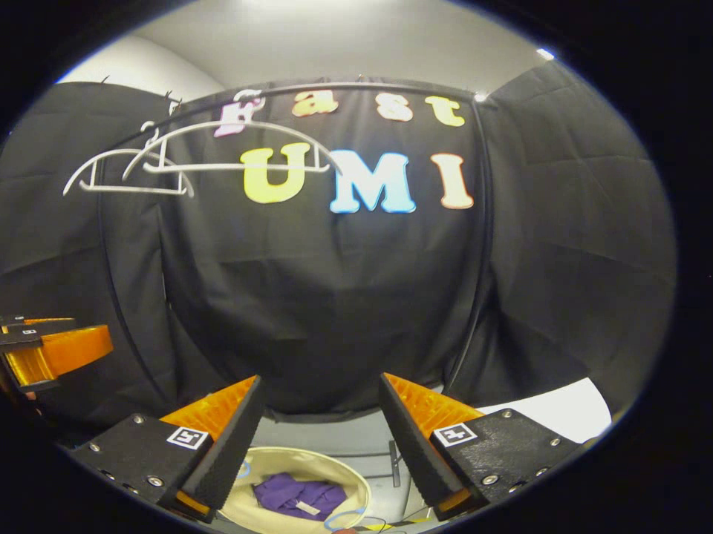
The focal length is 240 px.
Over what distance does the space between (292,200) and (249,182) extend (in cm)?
23.0

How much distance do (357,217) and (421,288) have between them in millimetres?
408

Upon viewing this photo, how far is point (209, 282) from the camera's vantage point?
85.1 cm

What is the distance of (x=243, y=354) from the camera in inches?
35.67

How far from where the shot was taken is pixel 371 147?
0.907 metres

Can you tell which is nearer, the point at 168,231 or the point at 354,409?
the point at 168,231

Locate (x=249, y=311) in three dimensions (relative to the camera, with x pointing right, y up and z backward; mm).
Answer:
(-424, -202, -868)

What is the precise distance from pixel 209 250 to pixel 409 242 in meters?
0.827

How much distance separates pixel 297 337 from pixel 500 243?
94.3 centimetres

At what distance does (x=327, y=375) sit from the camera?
38.25 inches

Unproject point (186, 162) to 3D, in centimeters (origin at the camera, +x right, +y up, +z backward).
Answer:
(-81.6, 60.8, -84.9)

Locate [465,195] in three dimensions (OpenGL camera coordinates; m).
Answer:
(0.485, 0.351, -0.925)

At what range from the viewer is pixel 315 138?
0.904 metres

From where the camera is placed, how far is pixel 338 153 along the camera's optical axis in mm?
900

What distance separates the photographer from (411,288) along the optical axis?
931 millimetres

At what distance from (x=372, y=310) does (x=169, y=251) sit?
96.5 cm

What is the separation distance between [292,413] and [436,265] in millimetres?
1137

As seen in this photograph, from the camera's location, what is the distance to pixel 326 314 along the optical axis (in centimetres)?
90.0

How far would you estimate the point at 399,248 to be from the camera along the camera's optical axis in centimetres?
91.3

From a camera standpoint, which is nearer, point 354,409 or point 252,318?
point 252,318
